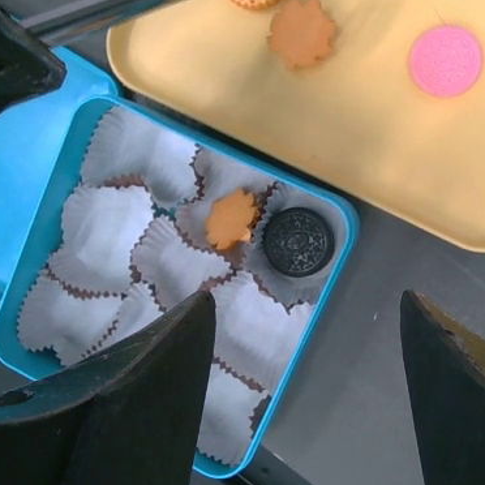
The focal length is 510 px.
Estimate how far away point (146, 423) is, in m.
0.087
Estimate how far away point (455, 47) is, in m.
0.319
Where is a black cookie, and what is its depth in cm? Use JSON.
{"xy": [297, 241], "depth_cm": 33.5}
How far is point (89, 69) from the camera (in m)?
0.361
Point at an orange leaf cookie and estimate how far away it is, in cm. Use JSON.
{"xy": [303, 29], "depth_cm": 32.6}
